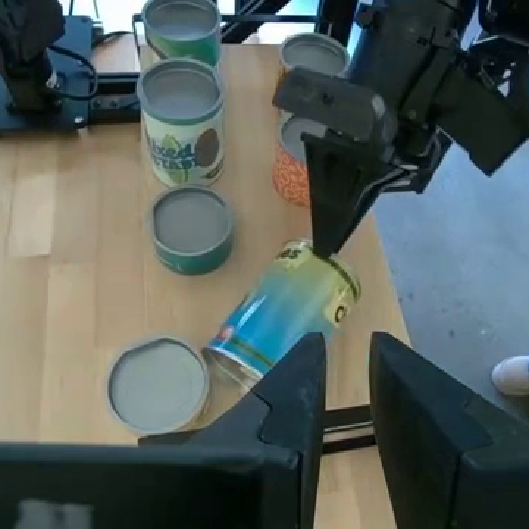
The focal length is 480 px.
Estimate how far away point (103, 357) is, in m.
0.48
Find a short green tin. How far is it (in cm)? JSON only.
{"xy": [193, 218], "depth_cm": 36.9}
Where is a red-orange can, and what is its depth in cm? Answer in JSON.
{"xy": [290, 171], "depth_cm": 39.1}
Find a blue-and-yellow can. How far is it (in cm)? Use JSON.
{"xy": [300, 301], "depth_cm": 31.1}
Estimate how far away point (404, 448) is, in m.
0.08
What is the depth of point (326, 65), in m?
0.44
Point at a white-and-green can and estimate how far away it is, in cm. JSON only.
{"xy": [180, 88], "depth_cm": 35.8}
